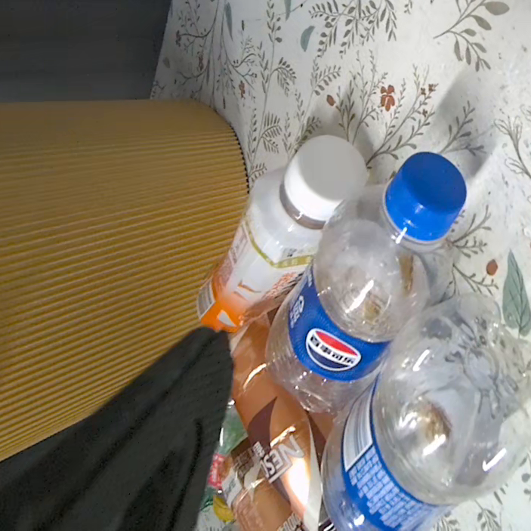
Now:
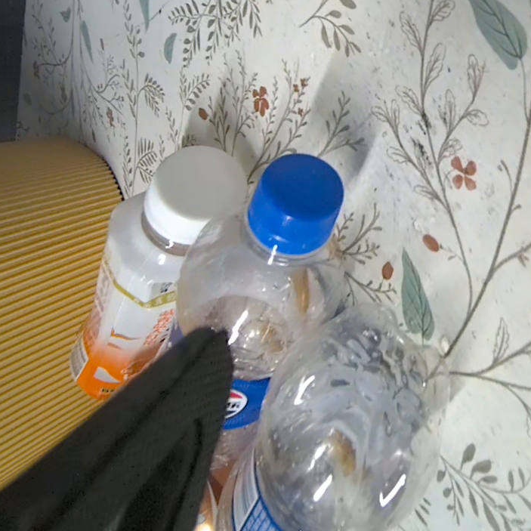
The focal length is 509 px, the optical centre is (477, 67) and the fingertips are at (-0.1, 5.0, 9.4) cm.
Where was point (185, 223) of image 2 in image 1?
[316, 200]
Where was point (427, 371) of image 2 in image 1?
[523, 364]
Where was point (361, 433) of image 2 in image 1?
[463, 409]
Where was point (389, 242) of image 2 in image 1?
[496, 242]
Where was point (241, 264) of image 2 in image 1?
[366, 241]
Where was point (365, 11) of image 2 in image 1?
[499, 34]
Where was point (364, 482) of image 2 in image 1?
[453, 452]
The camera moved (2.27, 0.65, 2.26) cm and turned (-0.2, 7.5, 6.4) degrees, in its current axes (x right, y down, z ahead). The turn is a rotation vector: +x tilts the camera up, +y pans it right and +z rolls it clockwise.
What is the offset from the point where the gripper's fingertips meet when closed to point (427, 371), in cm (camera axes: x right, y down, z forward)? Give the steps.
Match in image 1: (523, 364)
Lens distortion: small
Without the rotation = (523, 364) rotated by (0.2, -7.5, -6.4) degrees = (489, 356)
Disparity in x = 489 - 427 = 62 px
Pixels from centre = 489 - 477 = 12 px
Depth = (focal length * move right - pixels from centre * move ahead) / disparity = (509 * 2.27 - 12 * 2.26) / 62 = (1155.43 - 27.12) / 62 = 1128.31 / 62 = 18.2 cm
Right of the camera ~ -1.8 cm
Down from the camera ~ 10.2 cm
From the fingertips = (right, down, depth) - fingertips = (-1.8, 10.2, 18.2) - (-0.1, 5.0, 9.4) = (-1.7, 5.2, 8.8) cm
Would closing now pinch that exact spot? no
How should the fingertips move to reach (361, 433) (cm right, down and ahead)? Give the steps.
Match in image 1: (463, 409)
Lens distortion: small
Without the rotation = (463, 409) rotated by (0.2, -7.5, -6.4) degrees = (435, 412)
Disparity in x = 435 - 361 = 74 px
Pixels from centre = 435 - 477 = -42 px
Depth = (focal length * move right - pixels from centre * move ahead) / disparity = (509 * 2.27 - (-42) * 2.26) / 74 = (1155.43 - (-94.92)) / 74 = 1250.35 / 74 = 16.9 cm
Right of the camera ~ -3.8 cm
Down from the camera ~ 11.4 cm
From the fingertips = (right, down, depth) - fingertips = (-3.8, 11.4, 16.9) - (-0.1, 5.0, 9.4) = (-3.7, 6.4, 7.5) cm
Would closing now pinch that exact spot? no
